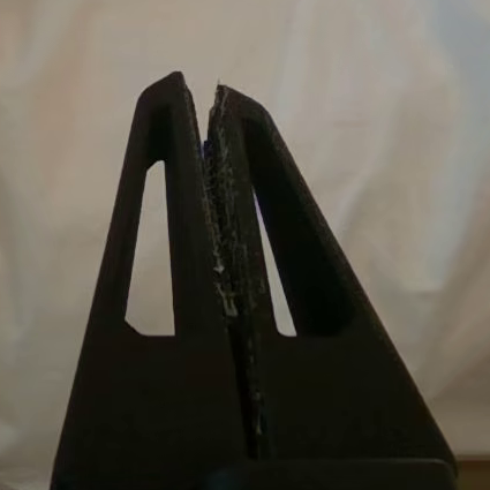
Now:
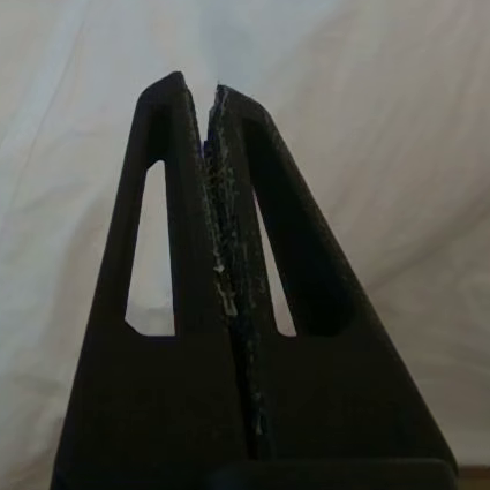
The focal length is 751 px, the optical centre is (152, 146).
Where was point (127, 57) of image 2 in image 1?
[366, 54]
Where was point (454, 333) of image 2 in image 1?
out of view
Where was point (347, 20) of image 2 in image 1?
out of view
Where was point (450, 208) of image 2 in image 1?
out of view
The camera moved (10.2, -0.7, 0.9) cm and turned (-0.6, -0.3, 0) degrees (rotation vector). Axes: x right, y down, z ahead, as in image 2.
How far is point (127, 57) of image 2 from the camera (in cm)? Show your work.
In image 1: (366, 54)
Lens distortion: small
Corrected for the turn = (366, 54) rotated by (0.6, 0.3, 0) degrees = (371, 46)
Parallax in x = 371 - 127 = 244 px
Pixels from centre = 371 - 152 = 219 px
Depth = (focal length * move right - pixels from centre * move ahead) / parallax = (751 * 10.2 - 219 * 0.9) / 244 = (7660.2 - 197.1) / 244 = 7463.1 / 244 = 30.6 cm
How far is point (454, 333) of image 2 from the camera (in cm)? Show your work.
In image 1: out of view, so can't triangulate
Depth by eye ~ 38.5 cm
